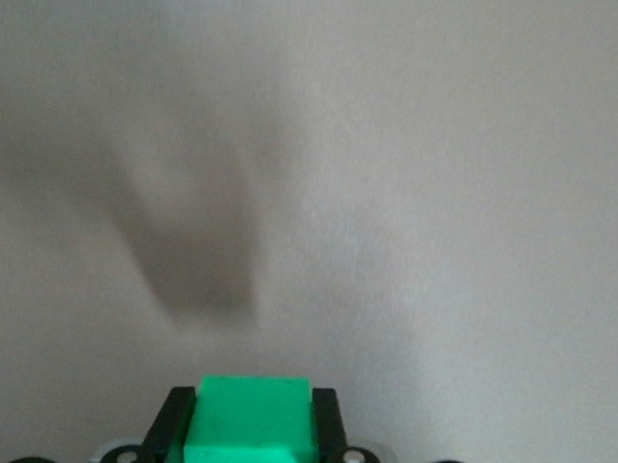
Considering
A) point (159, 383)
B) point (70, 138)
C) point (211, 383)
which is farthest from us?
point (159, 383)

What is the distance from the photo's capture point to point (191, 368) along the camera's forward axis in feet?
0.670

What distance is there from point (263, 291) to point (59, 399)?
0.095 metres

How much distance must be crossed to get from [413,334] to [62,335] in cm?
13.8

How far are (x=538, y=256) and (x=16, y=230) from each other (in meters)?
0.196

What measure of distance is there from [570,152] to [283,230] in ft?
0.360

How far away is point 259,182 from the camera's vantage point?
18.4 centimetres

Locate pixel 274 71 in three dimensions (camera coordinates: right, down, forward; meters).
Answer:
(-0.012, -0.054, 0.174)

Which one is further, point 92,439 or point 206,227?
point 92,439

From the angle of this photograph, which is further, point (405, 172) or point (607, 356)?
point (607, 356)

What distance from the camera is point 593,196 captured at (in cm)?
20.0

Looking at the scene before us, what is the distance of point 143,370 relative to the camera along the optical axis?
0.663 ft

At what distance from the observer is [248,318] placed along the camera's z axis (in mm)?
201

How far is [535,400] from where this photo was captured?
222mm

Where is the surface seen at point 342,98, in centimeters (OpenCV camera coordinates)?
(1.1, -4.6, 17.9)

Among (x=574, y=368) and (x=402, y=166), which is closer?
(x=402, y=166)

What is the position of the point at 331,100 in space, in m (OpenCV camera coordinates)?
(0.008, -0.045, 0.179)

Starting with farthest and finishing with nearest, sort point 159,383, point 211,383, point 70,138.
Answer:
point 159,383 > point 70,138 > point 211,383

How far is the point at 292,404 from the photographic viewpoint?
14.3 cm

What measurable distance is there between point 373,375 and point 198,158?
112mm

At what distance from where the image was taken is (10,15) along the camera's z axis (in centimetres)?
16.1

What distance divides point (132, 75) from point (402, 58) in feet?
0.299

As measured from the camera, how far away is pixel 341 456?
0.117m
